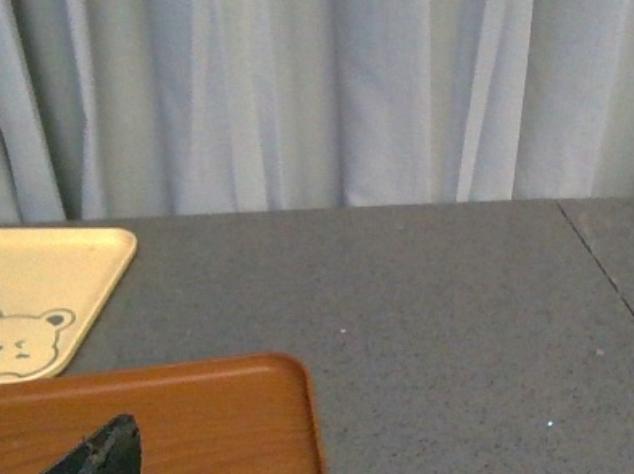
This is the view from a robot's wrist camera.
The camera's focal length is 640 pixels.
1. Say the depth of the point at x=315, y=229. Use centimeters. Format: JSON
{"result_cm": 67.8}
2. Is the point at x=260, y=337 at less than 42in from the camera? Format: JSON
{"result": true}
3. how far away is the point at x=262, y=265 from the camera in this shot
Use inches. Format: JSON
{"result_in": 24.3}
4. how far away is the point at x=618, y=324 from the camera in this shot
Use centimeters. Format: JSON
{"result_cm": 50.5}
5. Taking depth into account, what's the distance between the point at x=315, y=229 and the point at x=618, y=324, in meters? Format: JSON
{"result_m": 0.311}
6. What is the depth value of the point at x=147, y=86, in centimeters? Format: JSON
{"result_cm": 65.3}
